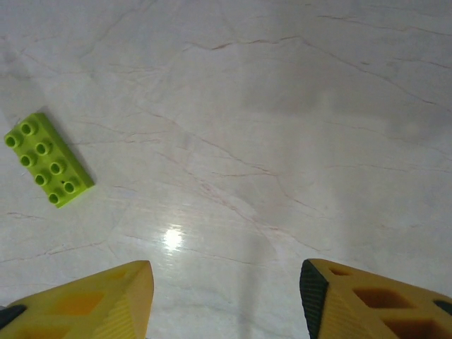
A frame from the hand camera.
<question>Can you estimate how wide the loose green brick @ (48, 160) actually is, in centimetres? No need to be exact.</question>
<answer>3 centimetres.</answer>
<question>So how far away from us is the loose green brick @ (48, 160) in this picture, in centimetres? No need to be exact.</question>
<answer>20 centimetres.</answer>
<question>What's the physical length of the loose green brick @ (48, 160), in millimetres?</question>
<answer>62 millimetres.</answer>
